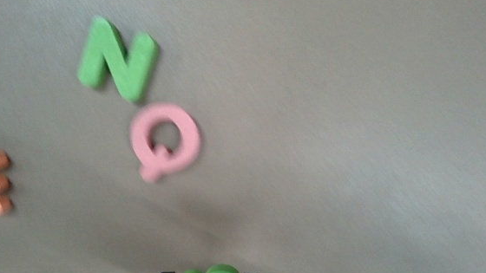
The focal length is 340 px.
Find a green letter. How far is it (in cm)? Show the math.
Position in the image: (131, 72)
Opposite edges: (84, 48), (151, 71)
Span in pixels = sqrt((151 - 84)^2 + (71 - 48)^2) = 71 px
True span: about 3.2 cm
Distance = focal length * true span / span in pixels = 340 * 3.2 / 71 = 15.3 cm
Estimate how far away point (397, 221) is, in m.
0.18
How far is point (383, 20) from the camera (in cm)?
16.3
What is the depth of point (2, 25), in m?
0.16
